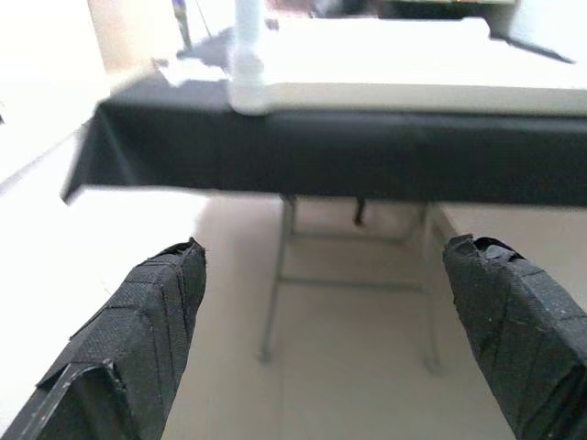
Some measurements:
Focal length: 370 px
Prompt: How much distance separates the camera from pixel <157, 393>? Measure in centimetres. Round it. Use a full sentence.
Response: Pixel <157, 393> lies at roughly 7 cm from the camera.

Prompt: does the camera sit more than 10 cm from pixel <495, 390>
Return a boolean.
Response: False

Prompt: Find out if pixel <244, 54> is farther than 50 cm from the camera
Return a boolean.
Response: False

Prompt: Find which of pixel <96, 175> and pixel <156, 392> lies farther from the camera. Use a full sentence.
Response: For pixel <96, 175> versus pixel <156, 392>, the deeper object is pixel <96, 175>.

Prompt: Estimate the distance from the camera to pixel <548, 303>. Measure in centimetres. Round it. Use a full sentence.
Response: Pixel <548, 303> sits 7 cm from the camera.

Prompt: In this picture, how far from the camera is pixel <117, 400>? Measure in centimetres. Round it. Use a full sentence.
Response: Seen from the camera, pixel <117, 400> lies at a depth of 6 cm.

